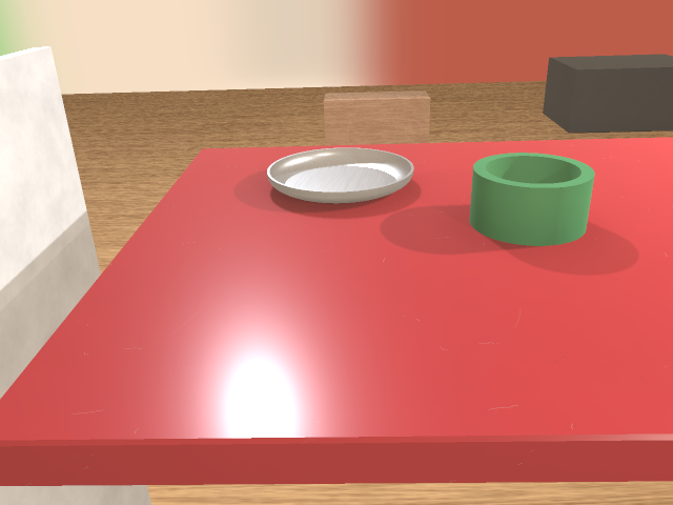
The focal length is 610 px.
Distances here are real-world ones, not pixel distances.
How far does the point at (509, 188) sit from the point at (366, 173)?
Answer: 21.2 cm.
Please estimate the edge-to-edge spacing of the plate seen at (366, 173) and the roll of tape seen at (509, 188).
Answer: 7.3 cm.
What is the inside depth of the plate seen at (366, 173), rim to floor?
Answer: 1.6 cm.
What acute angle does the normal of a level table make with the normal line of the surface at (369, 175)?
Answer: 0°.
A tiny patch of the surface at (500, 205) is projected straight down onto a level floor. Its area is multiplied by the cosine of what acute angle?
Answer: 90°.
